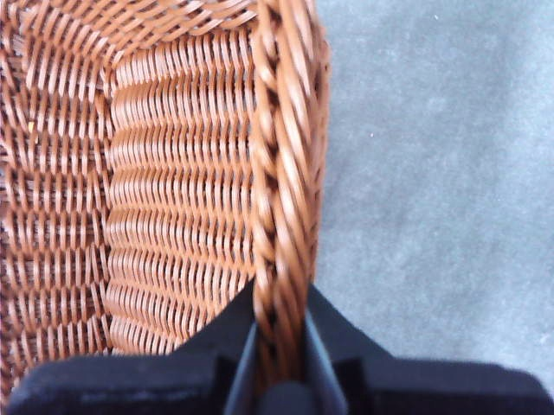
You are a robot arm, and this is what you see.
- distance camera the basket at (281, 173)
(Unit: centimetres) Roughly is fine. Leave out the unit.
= 9
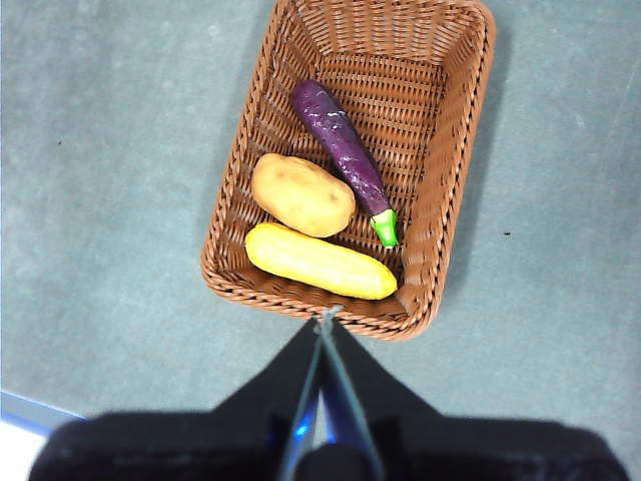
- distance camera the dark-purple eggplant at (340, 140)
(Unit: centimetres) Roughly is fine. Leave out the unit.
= 38
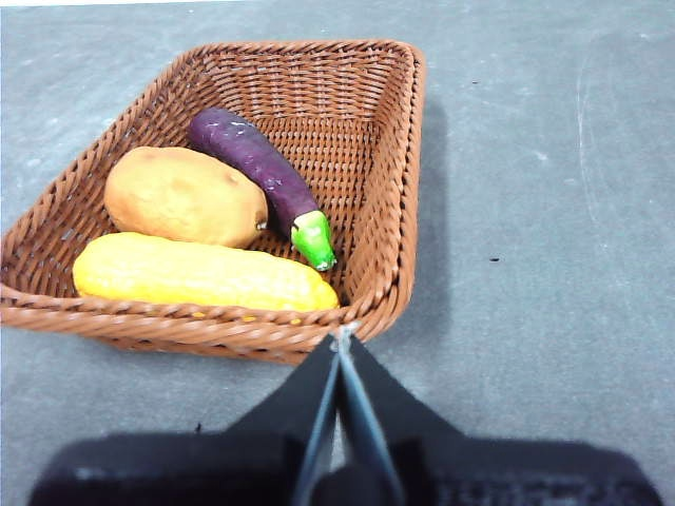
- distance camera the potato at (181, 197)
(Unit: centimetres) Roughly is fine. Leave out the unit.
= 24
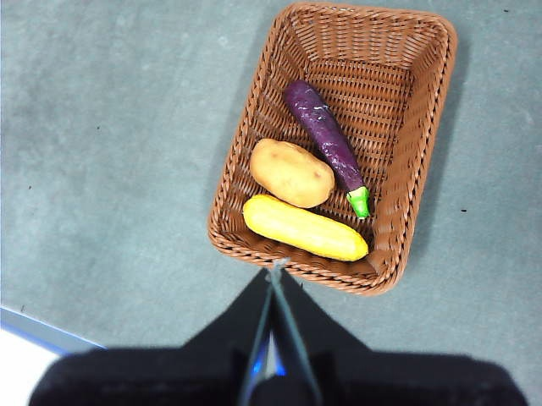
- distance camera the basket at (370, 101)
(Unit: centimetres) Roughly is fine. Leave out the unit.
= 44
